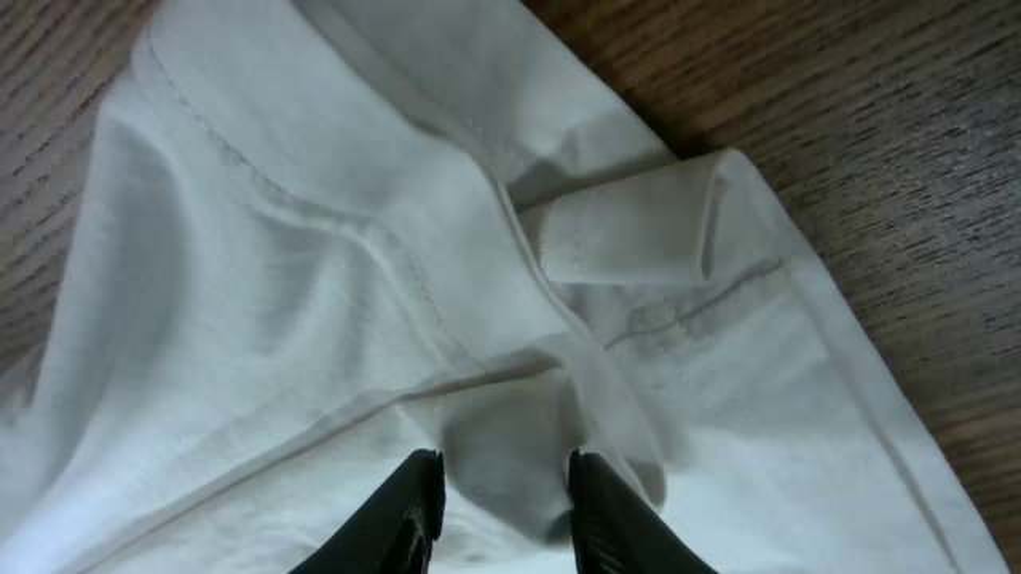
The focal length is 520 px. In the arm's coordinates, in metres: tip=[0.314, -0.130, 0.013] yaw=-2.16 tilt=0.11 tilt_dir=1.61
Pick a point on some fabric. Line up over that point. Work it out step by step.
Fabric: at (409, 257)
Going straight down, the gripper lands at: (512, 409)
Gap right in the picture ≈ -0.022 m
Gap up in the picture ≈ 0.032 m
Picture right, in the arm's axes = (cos(yaw), sin(yaw)) = (cos(-2.16), sin(-2.16)) = (-0.556, -0.831)
Picture up, in the arm's axes = (-sin(yaw), cos(yaw)) = (0.831, -0.556)
Move = gap right × picture right + gap up × picture up = -0.022 × (-0.556, -0.831) + 0.032 × (0.831, -0.556) = (0.039, 0.000) m
Goal = tip + move = (0.314, -0.130) + (0.039, 0.000) = (0.353, -0.130) m
Distance to move = √(0.039² + 0.000²) = 0.039 m
Already lined up (within 0.02 m)? 0.039 ≥ 0.02, so no
